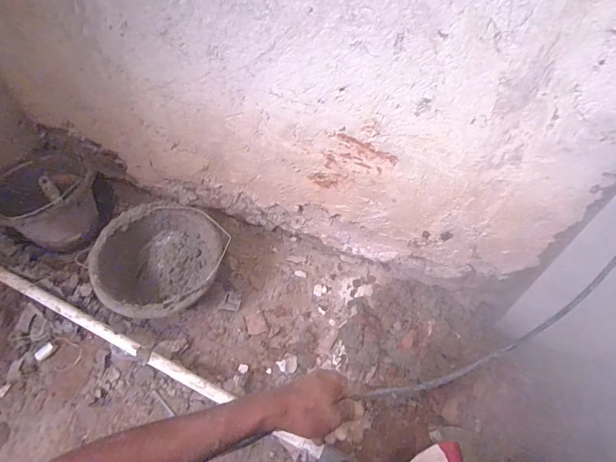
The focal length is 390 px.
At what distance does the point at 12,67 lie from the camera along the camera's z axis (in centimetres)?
86.5

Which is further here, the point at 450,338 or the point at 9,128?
the point at 9,128

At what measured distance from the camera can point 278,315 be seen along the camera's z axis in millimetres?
911

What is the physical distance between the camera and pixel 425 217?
0.763 metres

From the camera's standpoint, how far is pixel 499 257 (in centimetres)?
77.9

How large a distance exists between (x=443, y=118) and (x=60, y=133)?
0.992m

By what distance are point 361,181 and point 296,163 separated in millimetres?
136

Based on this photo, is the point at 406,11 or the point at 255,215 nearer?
the point at 406,11

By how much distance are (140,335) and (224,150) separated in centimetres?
44.4

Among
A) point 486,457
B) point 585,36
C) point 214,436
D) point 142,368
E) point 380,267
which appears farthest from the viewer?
point 380,267

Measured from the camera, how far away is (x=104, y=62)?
74.5 centimetres

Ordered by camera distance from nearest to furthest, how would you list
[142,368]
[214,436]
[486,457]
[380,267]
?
1. [214,436]
2. [486,457]
3. [142,368]
4. [380,267]

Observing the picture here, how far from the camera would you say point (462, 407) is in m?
0.774

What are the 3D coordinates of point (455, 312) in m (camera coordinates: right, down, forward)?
(0.348, 0.192, 0.913)

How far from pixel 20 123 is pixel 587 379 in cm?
139.7

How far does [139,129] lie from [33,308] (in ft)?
1.479

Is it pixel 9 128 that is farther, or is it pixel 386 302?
pixel 9 128

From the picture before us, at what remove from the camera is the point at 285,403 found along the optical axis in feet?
1.335

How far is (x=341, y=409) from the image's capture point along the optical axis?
43.2 cm

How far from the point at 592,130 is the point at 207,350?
80.4cm

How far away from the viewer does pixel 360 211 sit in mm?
819

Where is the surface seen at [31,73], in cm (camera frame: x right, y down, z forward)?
(-63.6, -36.2, 89.3)

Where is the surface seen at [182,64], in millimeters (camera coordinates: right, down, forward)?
(-223, -297, 693)
